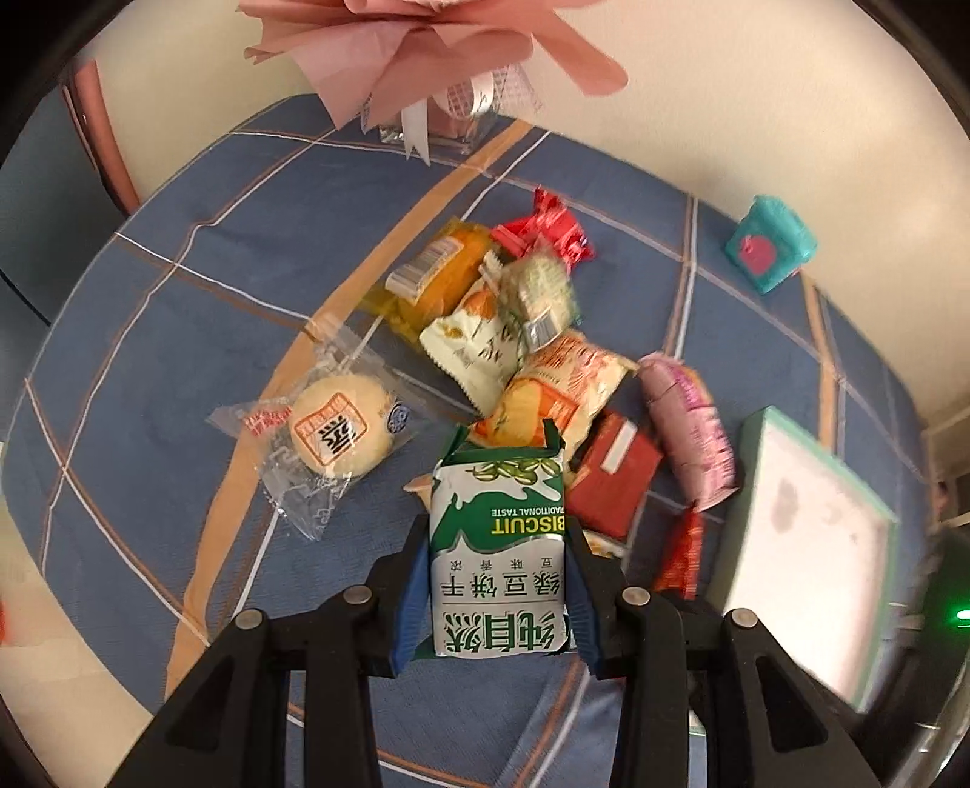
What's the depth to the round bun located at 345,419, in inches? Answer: Depth: 6.2 in.
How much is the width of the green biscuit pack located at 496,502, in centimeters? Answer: The green biscuit pack located at 496,502: about 3.7 cm.
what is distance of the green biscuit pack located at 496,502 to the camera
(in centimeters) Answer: The green biscuit pack located at 496,502 sits about 10.0 cm away.
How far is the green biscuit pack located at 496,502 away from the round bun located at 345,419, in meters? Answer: Around 0.090 m, point to point.
